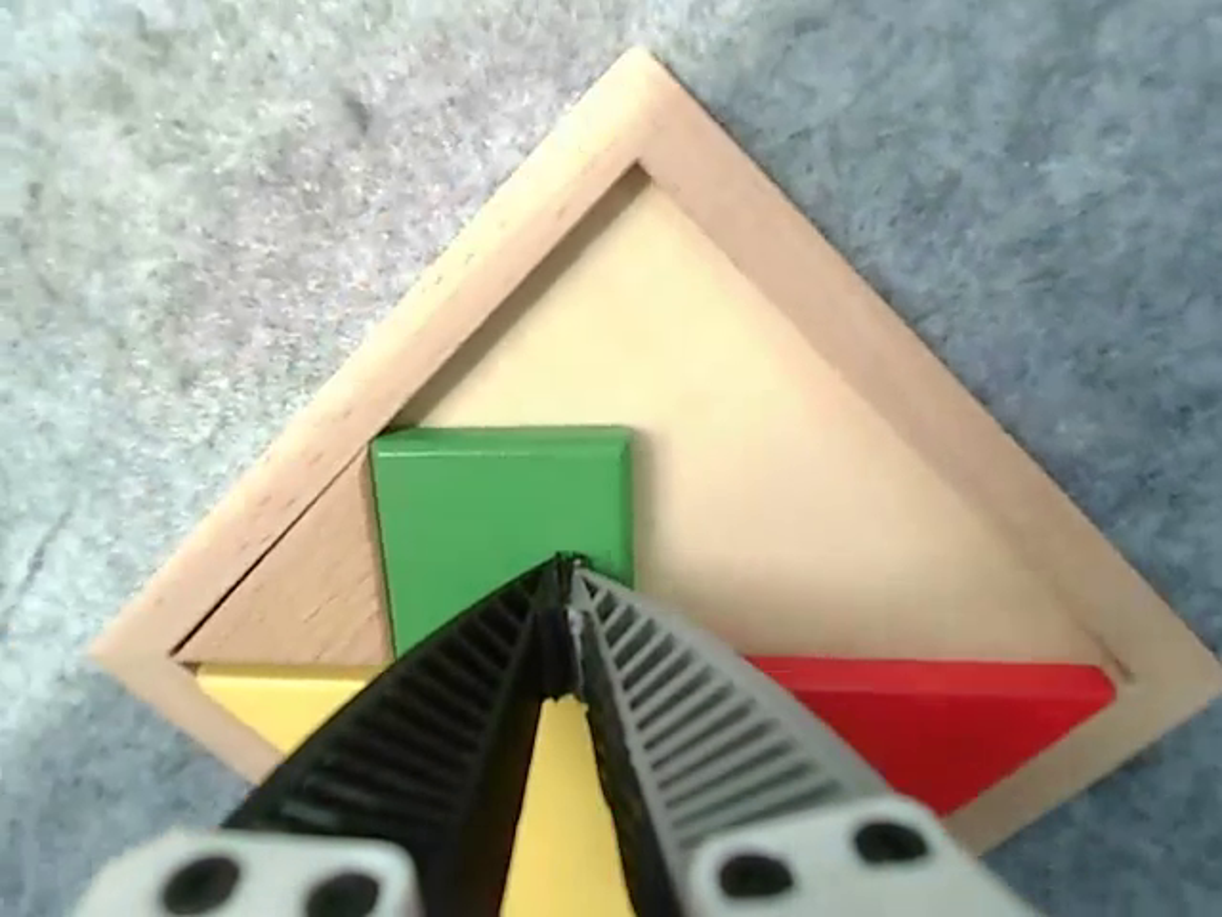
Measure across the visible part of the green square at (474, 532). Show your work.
True size ~ 3.6 cm
Edge pixels: (382, 543), (630, 514)
Size in the image = sqrt((630 - 382)**2 + (543 - 514)**2) = 250 px
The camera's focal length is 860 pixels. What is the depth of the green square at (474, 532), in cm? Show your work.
Depth = focal length * true size / size in the image = 860 * 3.6 / 250 = 12.4 cm
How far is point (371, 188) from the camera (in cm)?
11.7
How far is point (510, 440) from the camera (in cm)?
11.9
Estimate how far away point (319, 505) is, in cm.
12.1
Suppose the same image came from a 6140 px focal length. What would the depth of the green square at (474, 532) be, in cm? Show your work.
Depth = focal length * true size / size in the image = 6140 * 3.6 / 250 = 88.4 cm
